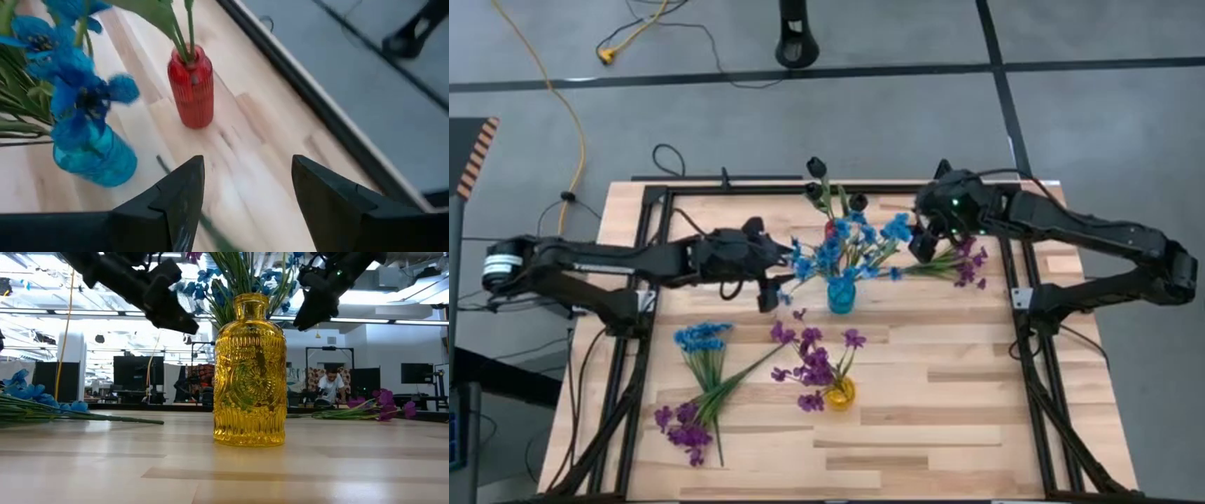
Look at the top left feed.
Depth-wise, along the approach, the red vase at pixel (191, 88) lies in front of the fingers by 15.8 cm.
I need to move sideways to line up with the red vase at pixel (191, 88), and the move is 5.2 cm left.
